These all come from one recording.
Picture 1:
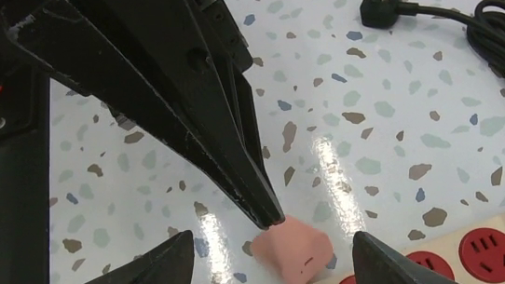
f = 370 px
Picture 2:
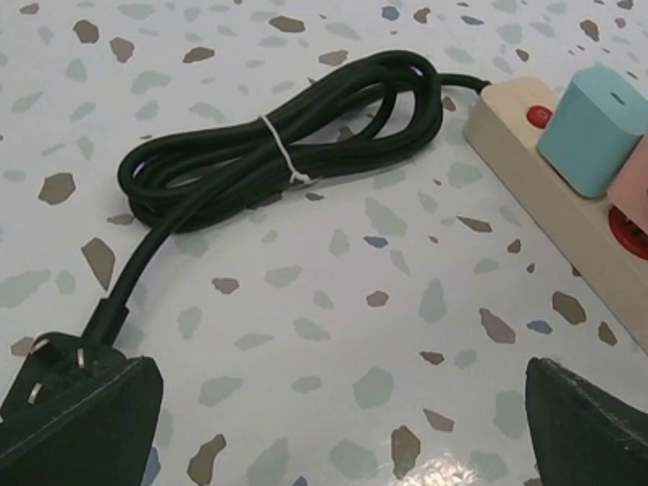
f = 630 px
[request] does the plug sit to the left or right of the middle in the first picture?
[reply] right
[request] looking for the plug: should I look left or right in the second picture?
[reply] left
